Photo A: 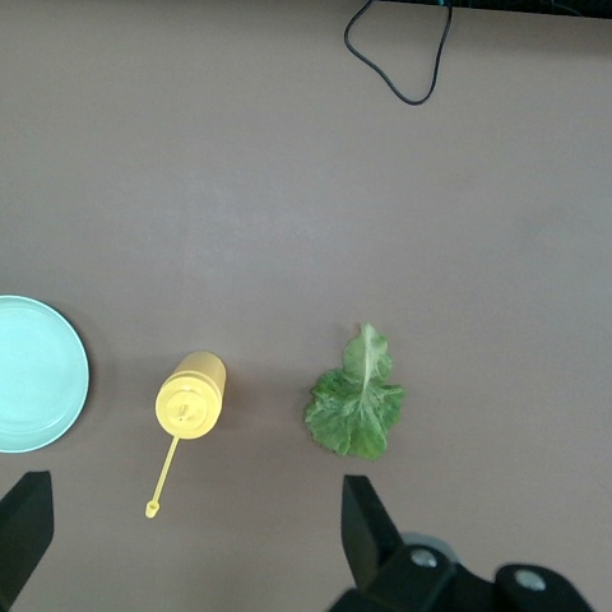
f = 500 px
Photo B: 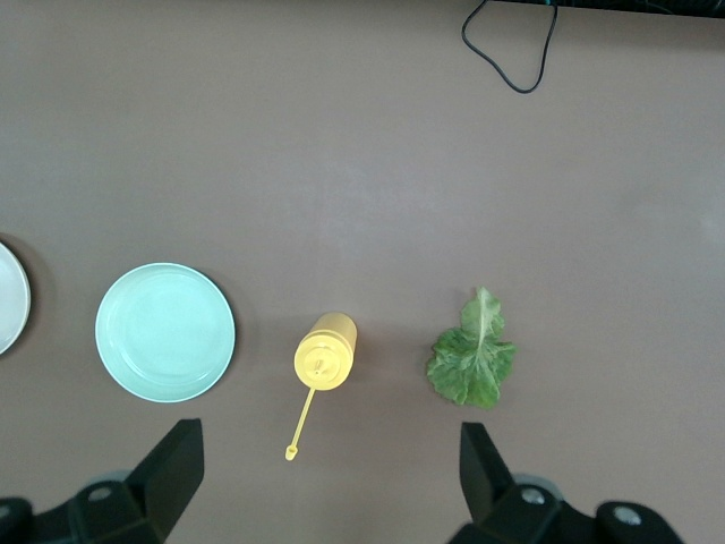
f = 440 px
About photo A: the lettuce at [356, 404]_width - 10.6 centimetres.
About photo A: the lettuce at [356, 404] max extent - 15.8 centimetres.
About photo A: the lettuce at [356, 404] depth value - 61.4 centimetres.
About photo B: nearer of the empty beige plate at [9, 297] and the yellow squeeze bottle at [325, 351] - The yellow squeeze bottle.
